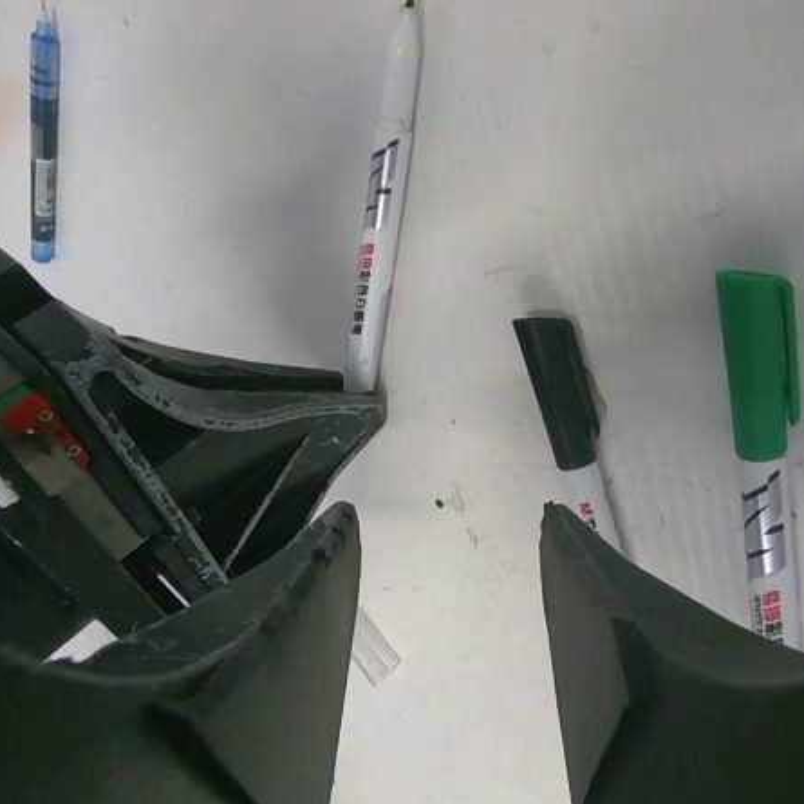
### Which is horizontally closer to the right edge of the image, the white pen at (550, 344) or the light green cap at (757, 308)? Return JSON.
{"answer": "the light green cap"}

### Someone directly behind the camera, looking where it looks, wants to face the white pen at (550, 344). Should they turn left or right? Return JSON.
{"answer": "right"}

